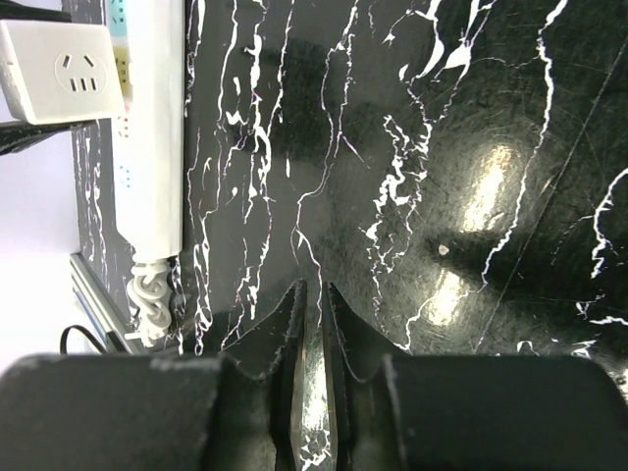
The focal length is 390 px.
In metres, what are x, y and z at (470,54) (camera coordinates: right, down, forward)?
(0.055, -0.067, 0.138)

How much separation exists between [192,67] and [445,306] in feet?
0.781

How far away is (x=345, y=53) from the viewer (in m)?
0.178

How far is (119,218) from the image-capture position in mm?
346

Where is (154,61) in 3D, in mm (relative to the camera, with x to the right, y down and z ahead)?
(-115, -125, 267)

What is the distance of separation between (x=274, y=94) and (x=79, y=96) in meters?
0.141

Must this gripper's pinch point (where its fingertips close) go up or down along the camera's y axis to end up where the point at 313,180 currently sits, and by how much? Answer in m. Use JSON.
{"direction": "up", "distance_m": 0.051}

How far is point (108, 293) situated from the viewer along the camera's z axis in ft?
1.769

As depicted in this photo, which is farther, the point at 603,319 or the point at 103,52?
the point at 103,52

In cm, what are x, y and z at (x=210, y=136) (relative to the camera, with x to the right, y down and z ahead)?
(-7.7, -7.3, 27.4)

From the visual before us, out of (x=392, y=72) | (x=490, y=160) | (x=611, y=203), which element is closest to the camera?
(x=611, y=203)

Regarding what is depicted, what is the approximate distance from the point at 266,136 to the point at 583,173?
16.3 cm

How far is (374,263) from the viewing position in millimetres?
187

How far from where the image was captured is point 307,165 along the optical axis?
20.8 centimetres

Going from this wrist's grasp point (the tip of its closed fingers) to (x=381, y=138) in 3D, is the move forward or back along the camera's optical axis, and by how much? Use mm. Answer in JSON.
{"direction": "forward", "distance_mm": 23}

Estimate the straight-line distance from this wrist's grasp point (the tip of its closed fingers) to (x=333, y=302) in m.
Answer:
0.031

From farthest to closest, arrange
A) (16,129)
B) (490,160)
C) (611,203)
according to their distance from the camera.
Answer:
1. (16,129)
2. (490,160)
3. (611,203)

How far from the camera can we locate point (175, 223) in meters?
0.312

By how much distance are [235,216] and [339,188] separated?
100 millimetres

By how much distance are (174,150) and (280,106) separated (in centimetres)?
12.2

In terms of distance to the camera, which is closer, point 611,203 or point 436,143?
point 611,203

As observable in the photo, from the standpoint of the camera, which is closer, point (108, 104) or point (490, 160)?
point (490, 160)

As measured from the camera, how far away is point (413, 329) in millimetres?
177

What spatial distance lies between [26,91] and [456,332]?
0.286m

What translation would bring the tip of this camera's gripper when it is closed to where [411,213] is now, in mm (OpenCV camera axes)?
(43, -31, 18)

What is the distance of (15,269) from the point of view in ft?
2.064

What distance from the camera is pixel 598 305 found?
123 mm
